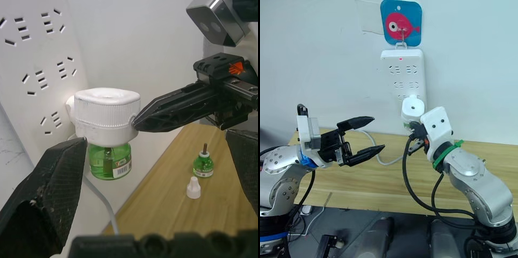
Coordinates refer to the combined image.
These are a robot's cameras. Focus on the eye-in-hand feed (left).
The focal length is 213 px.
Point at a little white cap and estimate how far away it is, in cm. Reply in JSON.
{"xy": [194, 188], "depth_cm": 40.1}
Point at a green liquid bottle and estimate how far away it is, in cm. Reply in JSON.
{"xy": [108, 159], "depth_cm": 17.6}
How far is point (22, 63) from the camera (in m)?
0.167
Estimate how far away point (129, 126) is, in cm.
16.8
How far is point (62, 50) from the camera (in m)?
0.192
